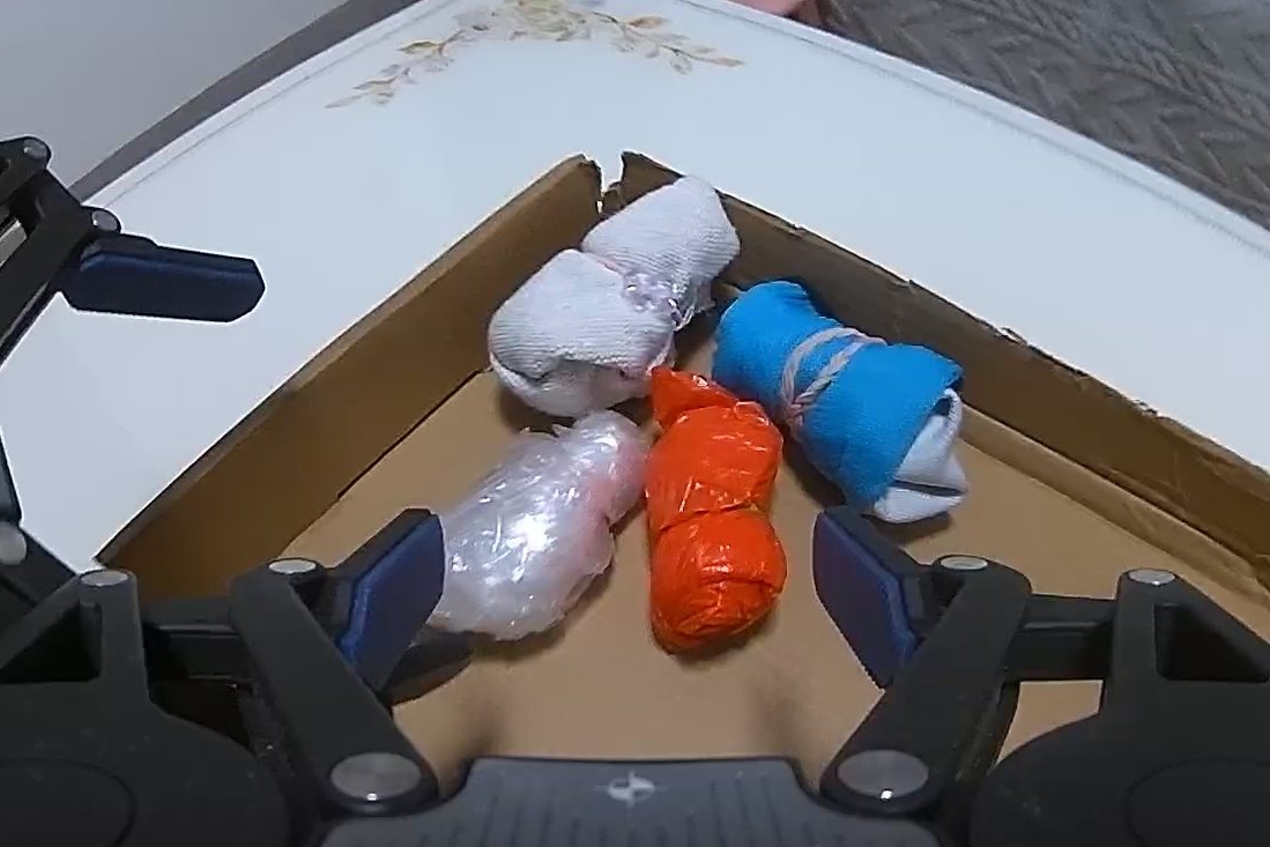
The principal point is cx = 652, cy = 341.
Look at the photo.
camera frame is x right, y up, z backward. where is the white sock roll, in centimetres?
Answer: (-0.6, 0.8, -26.2)
